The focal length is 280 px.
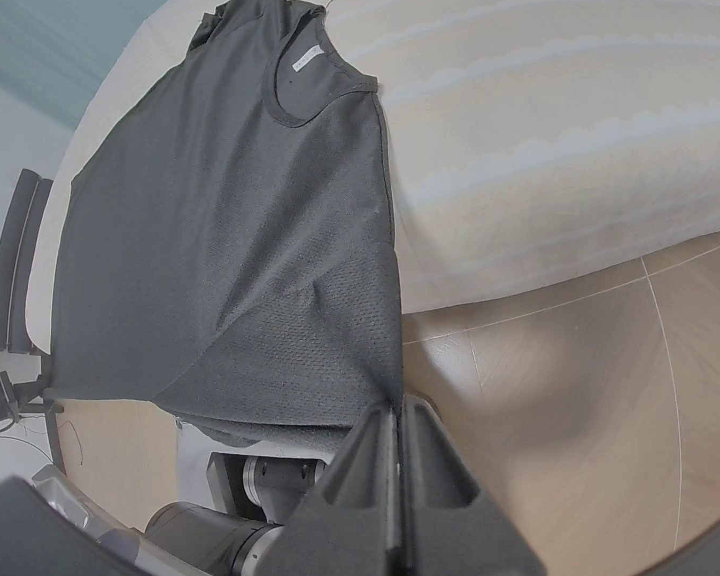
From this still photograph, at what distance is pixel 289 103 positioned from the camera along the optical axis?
19.7 cm

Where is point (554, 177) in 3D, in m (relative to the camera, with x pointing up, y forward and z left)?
(0.063, 0.129, -0.113)

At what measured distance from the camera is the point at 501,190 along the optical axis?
0.140m

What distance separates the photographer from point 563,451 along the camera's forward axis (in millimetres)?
403

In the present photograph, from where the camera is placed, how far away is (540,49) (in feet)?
0.413

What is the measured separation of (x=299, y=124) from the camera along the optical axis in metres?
0.185

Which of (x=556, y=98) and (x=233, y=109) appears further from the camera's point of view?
(x=233, y=109)

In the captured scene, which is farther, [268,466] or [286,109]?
[268,466]

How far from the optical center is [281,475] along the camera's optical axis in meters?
0.395

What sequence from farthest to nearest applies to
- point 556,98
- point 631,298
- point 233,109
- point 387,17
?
point 631,298
point 233,109
point 387,17
point 556,98

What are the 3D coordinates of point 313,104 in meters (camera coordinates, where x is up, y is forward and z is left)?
(0.139, 0.185, 0.039)

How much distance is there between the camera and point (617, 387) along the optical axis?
1.238 feet

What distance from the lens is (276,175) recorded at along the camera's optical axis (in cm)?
17.9

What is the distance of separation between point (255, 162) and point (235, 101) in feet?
0.325

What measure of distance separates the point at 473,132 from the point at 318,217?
10.7cm

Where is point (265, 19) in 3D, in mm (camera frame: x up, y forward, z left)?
(321, 240, 127)

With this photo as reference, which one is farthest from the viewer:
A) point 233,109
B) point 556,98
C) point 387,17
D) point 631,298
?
point 631,298

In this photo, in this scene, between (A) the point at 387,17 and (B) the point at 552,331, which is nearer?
(A) the point at 387,17

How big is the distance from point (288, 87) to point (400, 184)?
150 mm

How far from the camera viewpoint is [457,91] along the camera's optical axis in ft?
0.481

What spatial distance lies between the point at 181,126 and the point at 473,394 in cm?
62.4

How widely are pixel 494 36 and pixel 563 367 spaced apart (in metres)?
0.532

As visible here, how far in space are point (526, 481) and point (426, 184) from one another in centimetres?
58.2
